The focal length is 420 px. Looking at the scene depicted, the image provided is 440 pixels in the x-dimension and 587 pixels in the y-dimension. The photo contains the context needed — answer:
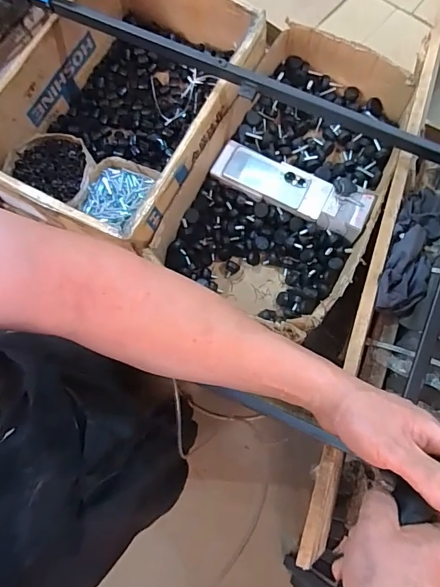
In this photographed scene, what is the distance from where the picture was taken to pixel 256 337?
376 mm

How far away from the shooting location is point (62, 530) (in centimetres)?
42.1

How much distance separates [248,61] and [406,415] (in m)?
0.686

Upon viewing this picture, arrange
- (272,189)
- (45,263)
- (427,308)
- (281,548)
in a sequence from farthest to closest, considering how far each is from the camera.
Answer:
1. (281,548)
2. (272,189)
3. (427,308)
4. (45,263)

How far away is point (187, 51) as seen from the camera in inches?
27.35

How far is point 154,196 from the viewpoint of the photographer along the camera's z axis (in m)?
0.692

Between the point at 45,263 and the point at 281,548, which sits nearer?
the point at 45,263

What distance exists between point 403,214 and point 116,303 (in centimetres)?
52.1

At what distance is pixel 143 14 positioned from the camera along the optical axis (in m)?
0.891

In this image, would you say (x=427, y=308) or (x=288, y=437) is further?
(x=288, y=437)

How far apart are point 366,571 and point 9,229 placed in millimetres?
370

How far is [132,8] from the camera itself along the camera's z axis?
0.889m

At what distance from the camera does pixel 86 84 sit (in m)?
0.916

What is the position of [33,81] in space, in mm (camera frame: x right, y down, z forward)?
(-341, -394, 791)

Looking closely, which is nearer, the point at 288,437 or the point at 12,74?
the point at 12,74

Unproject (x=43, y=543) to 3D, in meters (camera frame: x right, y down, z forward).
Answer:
(-0.149, 0.212, 0.382)

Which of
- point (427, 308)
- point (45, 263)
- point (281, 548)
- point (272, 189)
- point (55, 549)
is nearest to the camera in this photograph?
point (45, 263)

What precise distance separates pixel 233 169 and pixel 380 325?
0.397 meters

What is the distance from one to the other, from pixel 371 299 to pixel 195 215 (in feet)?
1.195

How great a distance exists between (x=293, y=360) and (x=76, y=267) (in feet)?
0.664

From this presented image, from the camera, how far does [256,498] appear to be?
1.345 meters

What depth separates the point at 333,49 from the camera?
82.0cm

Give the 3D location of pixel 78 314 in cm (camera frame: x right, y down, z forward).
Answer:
(-11.4, 1.6, 35.7)
